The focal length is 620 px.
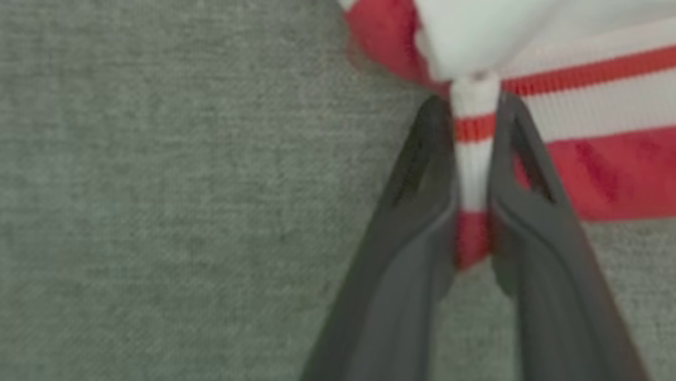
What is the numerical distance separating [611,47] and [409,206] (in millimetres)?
45

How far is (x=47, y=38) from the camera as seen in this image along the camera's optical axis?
0.098 meters

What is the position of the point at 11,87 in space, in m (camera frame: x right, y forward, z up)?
(-0.049, 0.100, 0.016)

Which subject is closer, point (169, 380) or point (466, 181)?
point (466, 181)

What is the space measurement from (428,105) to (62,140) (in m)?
0.056

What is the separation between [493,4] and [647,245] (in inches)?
1.92

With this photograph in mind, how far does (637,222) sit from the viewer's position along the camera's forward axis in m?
0.100

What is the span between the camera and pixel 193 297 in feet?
0.348

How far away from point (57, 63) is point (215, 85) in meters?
0.023

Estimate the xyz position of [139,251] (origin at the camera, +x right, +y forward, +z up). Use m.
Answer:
(-0.030, 0.105, -0.009)

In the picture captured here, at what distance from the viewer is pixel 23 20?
98 mm

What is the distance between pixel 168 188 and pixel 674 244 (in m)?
0.083

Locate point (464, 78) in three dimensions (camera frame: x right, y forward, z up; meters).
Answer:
(0.020, 0.094, 0.017)

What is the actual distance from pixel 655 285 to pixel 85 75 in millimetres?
97

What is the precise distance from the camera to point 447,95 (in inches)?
3.79

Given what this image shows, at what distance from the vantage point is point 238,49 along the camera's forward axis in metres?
0.096

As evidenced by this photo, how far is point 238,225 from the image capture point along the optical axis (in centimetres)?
10.3

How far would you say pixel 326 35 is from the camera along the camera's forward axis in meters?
0.095

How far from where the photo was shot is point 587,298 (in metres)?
0.068
